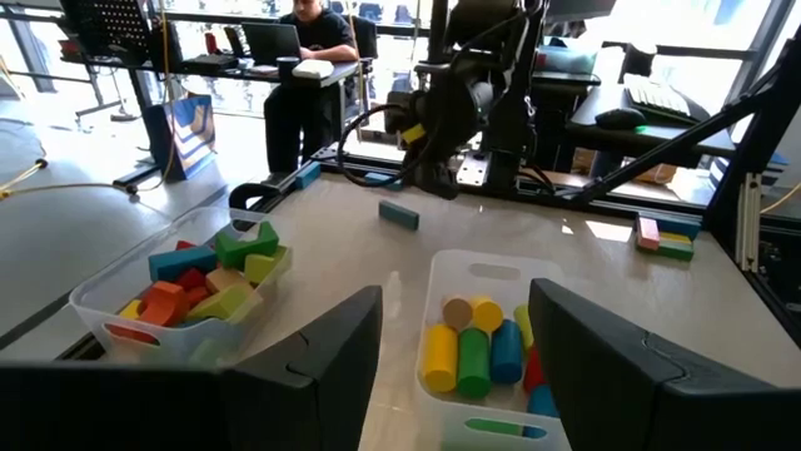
[request] After a 90-degree clockwise rotation of the image, is the green block at pixel (232, 249) positioned above or below the yellow cylinder at pixel (441, 356)?
[reply] Above
[request] Which way would you flick the yellow cylinder at pixel (441, 356), left or right from the camera's view, to widen its gap to the green block at pixel (232, 249)?
[reply] Right
[request] Suppose the image is cut down the middle and the two halves trade places. Would the blue block at pixel (168, 263) then sit in the left-hand half?
[reply] No
